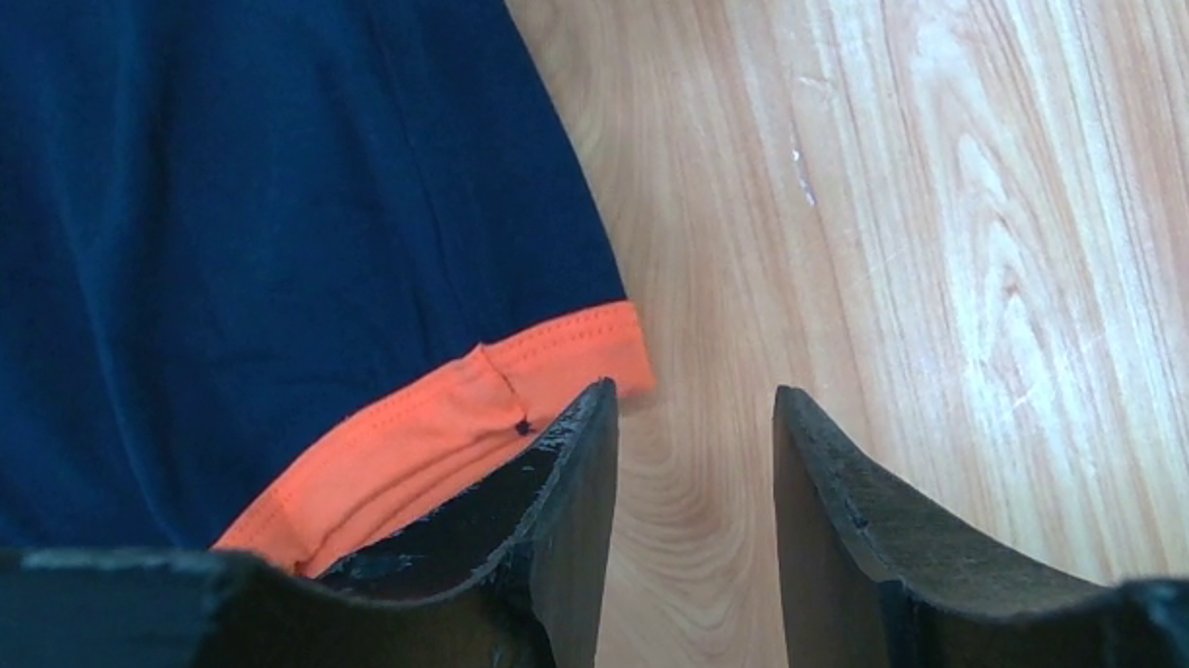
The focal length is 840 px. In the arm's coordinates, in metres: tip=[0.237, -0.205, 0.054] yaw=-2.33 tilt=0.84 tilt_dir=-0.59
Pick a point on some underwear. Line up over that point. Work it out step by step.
Underwear: at (255, 301)
Where the gripper would land: (730, 368)
Error right in the image ≈ -0.106 m
Error up in the image ≈ 0.013 m
Image right, in the arm's axes = (cos(yaw), sin(yaw)) = (cos(-2.33), sin(-2.33)) = (-0.688, -0.725)
Image up, in the arm's axes = (-sin(yaw), cos(yaw)) = (0.725, -0.688)
Move = error right × image right + error up × image up = -0.106 × (-0.688, -0.725) + 0.013 × (0.725, -0.688) = (0.082, 0.068) m
Target = tip + move = (0.237, -0.205) + (0.082, 0.068) = (0.319, -0.137) m
Length of the move = √(0.082² + 0.068²) = 0.107 m
Lined up to begin with (within 0.02 m)? 0.107 ≥ 0.02, so no
